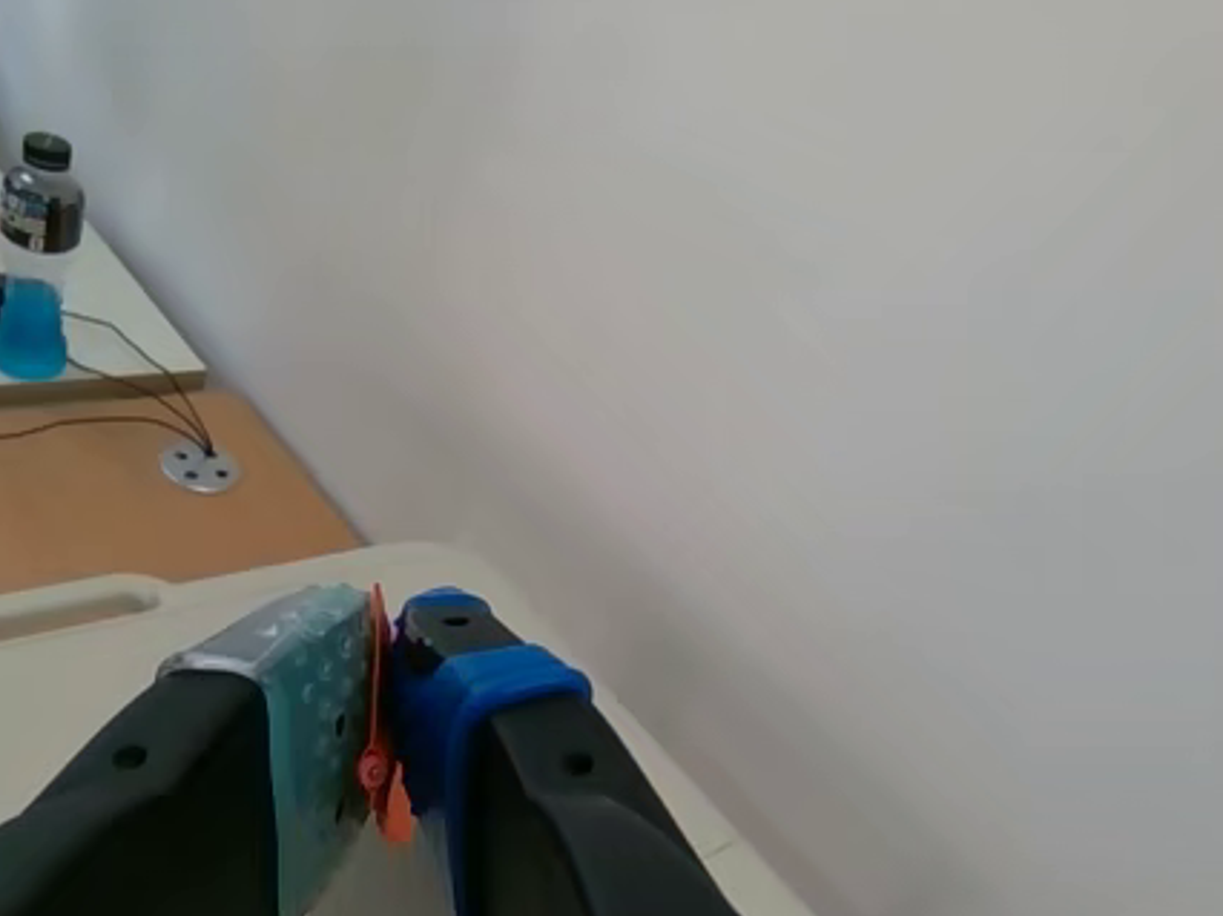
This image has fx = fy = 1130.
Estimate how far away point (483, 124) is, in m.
0.828
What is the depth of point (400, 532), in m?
1.020
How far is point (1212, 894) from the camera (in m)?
0.562
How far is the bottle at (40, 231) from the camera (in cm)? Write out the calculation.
True size ≈ 22.3 cm
Edges: (32, 378), (46, 134)
Size in pixels = √((46 − 32)² + (378 − 134)²) = 244 px
Depth = focal length × true size / size in pixels = 1130 × 22.3 / 244 = 103.3 cm
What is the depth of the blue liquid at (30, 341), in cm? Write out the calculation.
True size ≈ 8.9 cm
Edges: (30, 279), (30, 377)
Size in pixels = 377 − 279 = 98 px
Depth = focal length × true size / size in pixels = 1130 × 8.9 / 98 = 102.6 cm
